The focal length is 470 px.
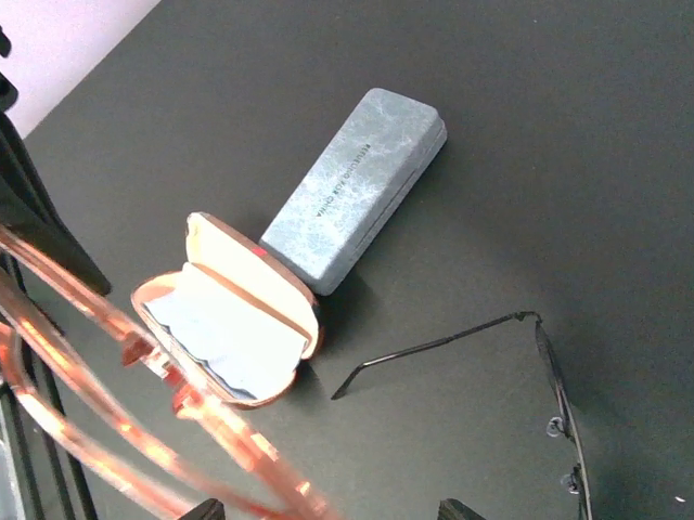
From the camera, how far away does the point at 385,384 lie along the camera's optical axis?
0.315 metres

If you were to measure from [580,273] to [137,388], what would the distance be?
351 mm

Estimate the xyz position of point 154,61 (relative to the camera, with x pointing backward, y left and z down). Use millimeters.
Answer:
(-567, 238, -246)

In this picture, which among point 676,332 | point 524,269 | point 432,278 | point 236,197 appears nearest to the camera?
point 676,332

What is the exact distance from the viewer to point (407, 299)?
0.332 meters

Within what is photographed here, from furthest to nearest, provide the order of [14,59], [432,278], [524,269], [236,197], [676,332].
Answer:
[14,59] → [236,197] → [432,278] → [524,269] → [676,332]

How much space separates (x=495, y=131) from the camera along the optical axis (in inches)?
13.98

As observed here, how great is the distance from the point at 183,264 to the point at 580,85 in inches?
13.84

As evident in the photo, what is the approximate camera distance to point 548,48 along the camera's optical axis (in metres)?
0.364

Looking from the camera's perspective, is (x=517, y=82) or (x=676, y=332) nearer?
(x=676, y=332)

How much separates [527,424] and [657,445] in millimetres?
63

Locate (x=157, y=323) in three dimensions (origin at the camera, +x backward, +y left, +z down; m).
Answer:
(-0.349, 0.144, 0.048)

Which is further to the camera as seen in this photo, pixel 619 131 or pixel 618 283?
pixel 619 131

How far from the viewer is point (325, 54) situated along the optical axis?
454 millimetres

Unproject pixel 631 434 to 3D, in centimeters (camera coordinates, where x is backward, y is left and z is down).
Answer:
(-25.8, -15.3, 9.4)

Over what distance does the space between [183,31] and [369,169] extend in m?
0.377

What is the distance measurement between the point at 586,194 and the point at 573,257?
45 mm

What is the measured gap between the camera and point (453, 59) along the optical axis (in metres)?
0.394

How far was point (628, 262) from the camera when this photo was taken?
28.9cm

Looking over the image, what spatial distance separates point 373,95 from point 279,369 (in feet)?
0.722

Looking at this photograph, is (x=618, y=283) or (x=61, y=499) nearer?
(x=618, y=283)

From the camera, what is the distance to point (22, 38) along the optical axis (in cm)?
57.4

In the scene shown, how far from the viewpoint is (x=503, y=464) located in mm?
274
